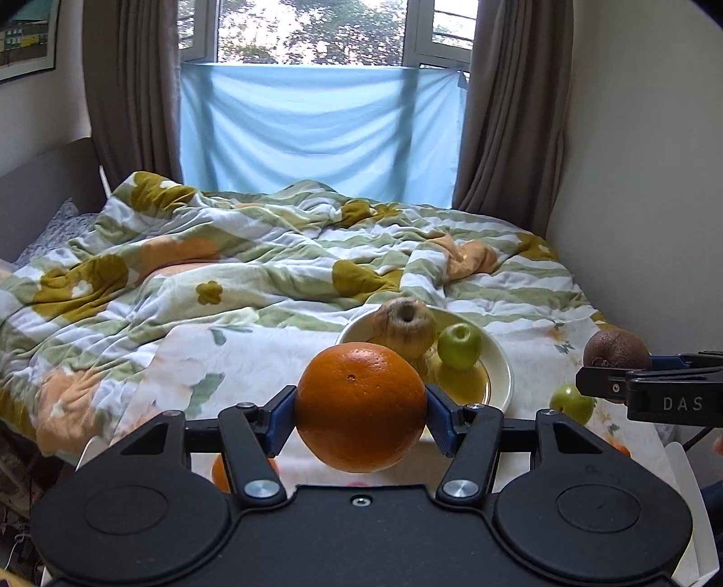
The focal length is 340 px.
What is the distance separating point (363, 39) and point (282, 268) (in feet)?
3.753

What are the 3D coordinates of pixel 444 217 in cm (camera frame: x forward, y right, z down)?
(123.8, 32.1, -37.6)

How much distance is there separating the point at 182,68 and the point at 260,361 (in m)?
1.522

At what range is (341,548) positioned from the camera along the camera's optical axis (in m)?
0.046

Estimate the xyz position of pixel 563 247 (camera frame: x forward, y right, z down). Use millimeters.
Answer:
(1206, 840, -284)

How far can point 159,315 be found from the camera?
673 mm

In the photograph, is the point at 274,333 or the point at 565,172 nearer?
the point at 274,333

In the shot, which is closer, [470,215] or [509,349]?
[509,349]

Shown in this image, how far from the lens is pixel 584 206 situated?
3.397 feet

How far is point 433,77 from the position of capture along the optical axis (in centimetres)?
118.9

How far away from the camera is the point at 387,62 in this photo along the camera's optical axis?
117.1cm

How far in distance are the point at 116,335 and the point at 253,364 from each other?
1.650ft

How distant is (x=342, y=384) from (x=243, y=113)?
1.569 m

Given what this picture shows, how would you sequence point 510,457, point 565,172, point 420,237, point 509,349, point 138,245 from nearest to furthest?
point 510,457
point 509,349
point 138,245
point 420,237
point 565,172

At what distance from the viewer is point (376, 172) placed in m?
1.464

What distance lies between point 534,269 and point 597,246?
1.049 feet

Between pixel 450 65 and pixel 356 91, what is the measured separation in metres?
0.443

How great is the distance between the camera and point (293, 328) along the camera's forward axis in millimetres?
680

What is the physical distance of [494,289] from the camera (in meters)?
0.893

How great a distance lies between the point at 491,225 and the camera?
3.970 ft

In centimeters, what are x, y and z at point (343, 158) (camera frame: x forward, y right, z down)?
(141.9, -8.3, -71.3)

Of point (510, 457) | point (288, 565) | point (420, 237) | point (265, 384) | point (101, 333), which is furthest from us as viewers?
point (420, 237)

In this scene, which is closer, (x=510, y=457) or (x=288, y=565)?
(x=288, y=565)
